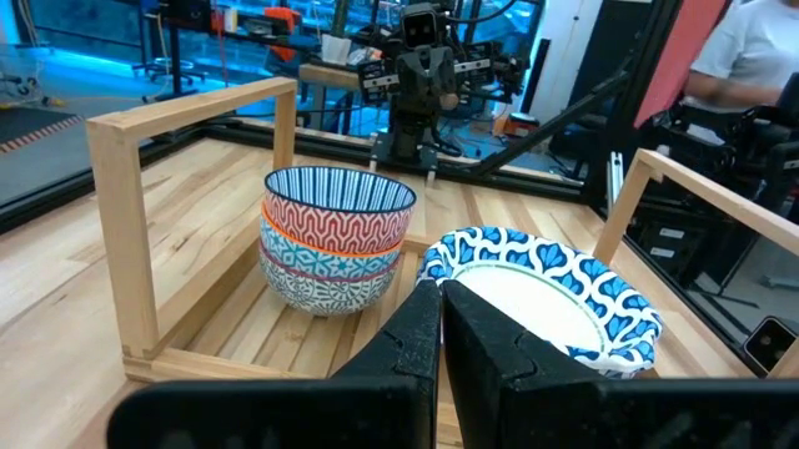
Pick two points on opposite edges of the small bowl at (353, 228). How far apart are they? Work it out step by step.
True size ≈ 10.6 cm
Edge pixels: (266, 198), (409, 220)
Size in the image = √((409 − 266)² + (220 − 198)²) = 145 px
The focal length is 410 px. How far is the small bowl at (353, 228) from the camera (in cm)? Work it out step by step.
Depth = focal length × true size ÷ size in the image = 410 × 10.6 ÷ 145 = 30.0 cm
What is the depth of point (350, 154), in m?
0.745
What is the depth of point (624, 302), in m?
0.330
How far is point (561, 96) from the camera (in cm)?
496.4
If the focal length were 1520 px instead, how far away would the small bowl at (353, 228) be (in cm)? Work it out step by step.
Depth = focal length × true size ÷ size in the image = 1520 × 10.6 ÷ 145 = 111.1 cm
